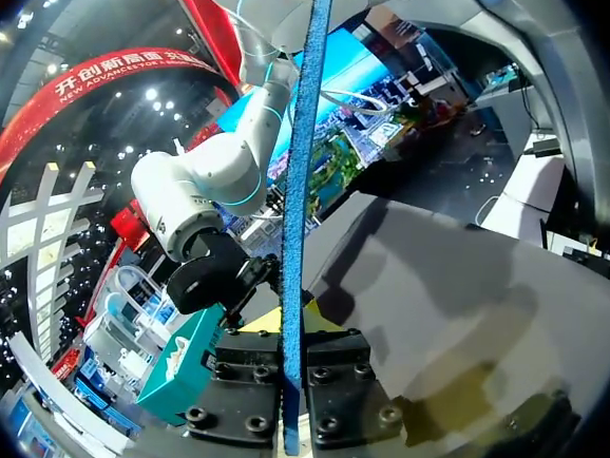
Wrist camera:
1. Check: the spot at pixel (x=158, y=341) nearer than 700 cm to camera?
yes
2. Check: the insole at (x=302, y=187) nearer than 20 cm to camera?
yes
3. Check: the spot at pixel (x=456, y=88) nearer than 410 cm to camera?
yes
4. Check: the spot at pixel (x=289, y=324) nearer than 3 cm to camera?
no
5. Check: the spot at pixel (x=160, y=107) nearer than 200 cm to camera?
no
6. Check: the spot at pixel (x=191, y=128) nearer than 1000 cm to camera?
yes
